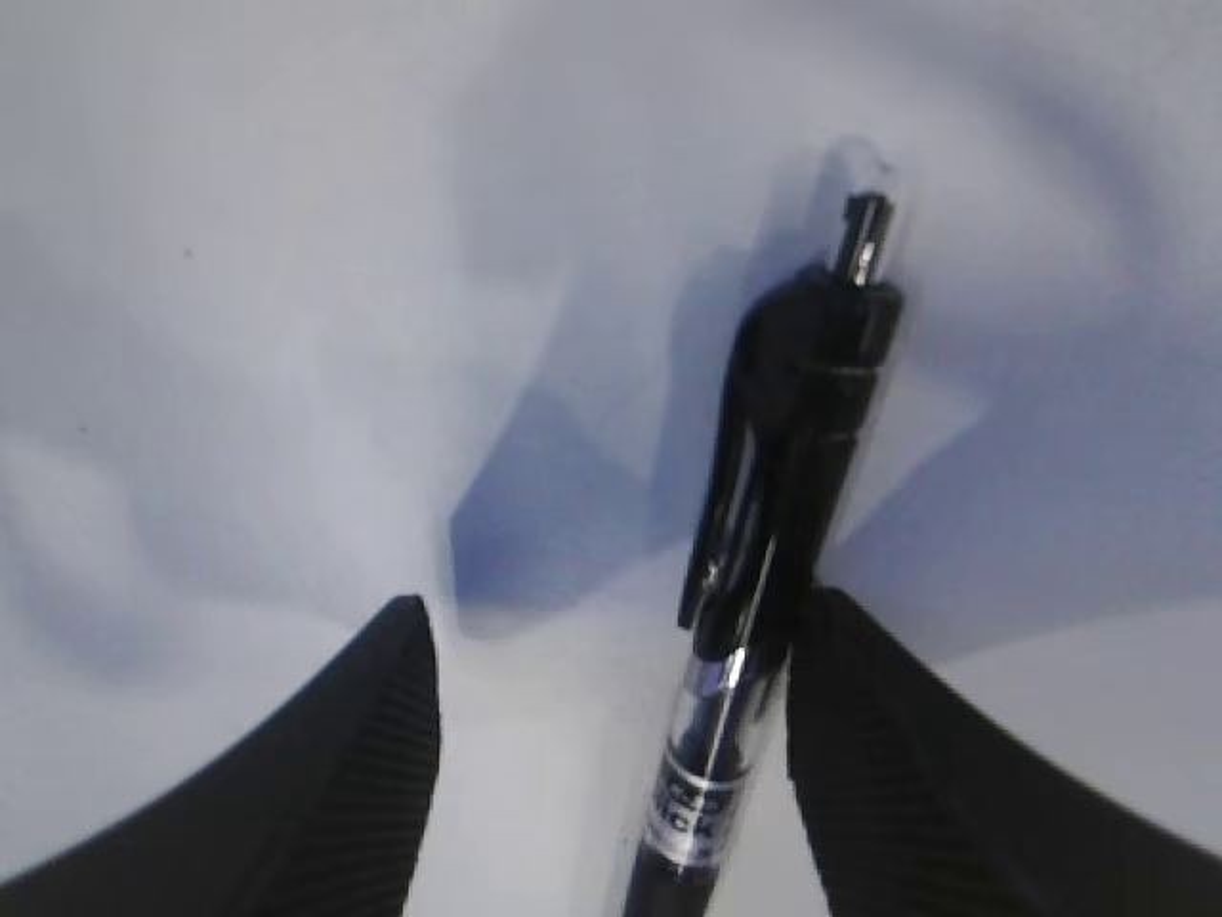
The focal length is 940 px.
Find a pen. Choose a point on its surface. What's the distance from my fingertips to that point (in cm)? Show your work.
Where the fingertips would meet: at (605, 618), depth ≈ 12.1 cm
Pen: at (783, 514), depth ≈ 10.7 cm
Ahead = object depth - fingertip depth = 10.7 - 12.1 = -1.4 cm
Right of the fingertips ≈ 2.0 cm
Down from the fingertips ≈ -1.5 cm
Distance = sqrt(ahead^2 + right^2 + down^2) = sqrt((-1.4)^2 + 2.0^2 + (-1.5)^2) = 2.9 cm
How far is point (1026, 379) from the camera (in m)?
0.105
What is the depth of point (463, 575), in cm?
12.8
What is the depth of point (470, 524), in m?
0.125
